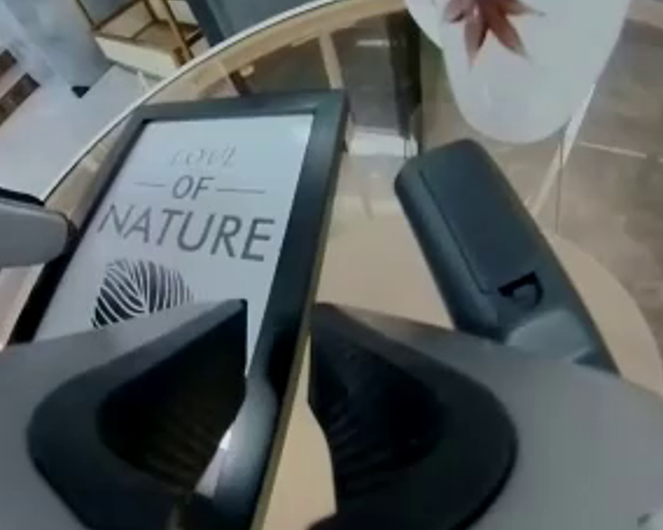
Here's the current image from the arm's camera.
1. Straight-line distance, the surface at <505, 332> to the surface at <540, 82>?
Around 8.3 centimeters
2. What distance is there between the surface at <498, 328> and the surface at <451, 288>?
Around 2.0 centimeters
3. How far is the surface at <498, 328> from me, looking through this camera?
Around 11.1 centimeters
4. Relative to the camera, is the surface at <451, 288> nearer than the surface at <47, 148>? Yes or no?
Yes
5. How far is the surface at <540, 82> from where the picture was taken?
Around 10.4 centimeters
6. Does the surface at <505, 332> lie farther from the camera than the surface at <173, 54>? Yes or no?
No
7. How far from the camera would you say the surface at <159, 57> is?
Around 76.6 centimeters
